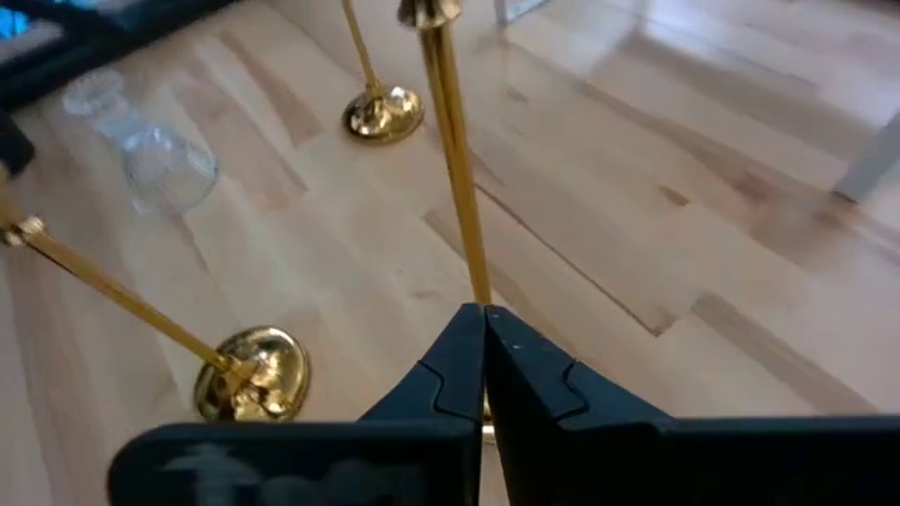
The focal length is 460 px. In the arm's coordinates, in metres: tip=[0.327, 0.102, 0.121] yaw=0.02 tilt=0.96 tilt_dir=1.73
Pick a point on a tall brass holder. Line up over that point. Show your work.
Tall brass holder: at (386, 113)
Spot straight below the gripper: (526, 442)
Offset right in the picture ≈ -0.086 m
Offset up in the picture ≈ 0.245 m
Picture right, in the arm's axes = (cos(yaw), sin(yaw)) = (cos(0.02), sin(0.02)) = (1.000, 0.020)
Picture up, in the arm's axes = (-sin(yaw), cos(yaw)) = (-0.020, 1.000)
Move = offset right × picture right + offset up × picture up = -0.086 × (1.000, 0.020) + 0.245 × (-0.020, 1.000) = (-0.091, 0.243) m
Goal = tip + move = (0.327, 0.102) + (-0.091, 0.243) = (0.236, 0.345) m
Distance to move = √((-0.091)² + 0.243²) = 0.259 m
Lined up already (within 0.02 m)? 0.259 ≥ 0.02, so no
